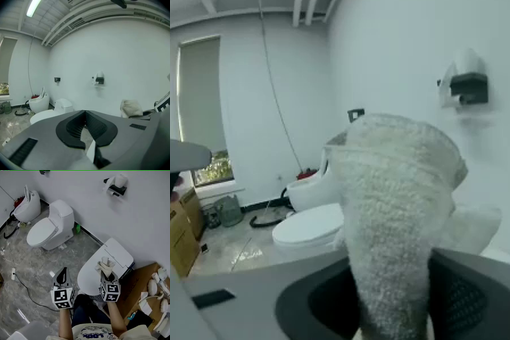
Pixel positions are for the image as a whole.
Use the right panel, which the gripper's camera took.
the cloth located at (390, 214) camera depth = 7.7 cm
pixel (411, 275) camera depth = 7.2 cm
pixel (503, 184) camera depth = 42.7 cm
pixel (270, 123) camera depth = 241.8 cm
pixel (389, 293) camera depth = 7.1 cm
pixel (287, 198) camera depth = 251.9 cm
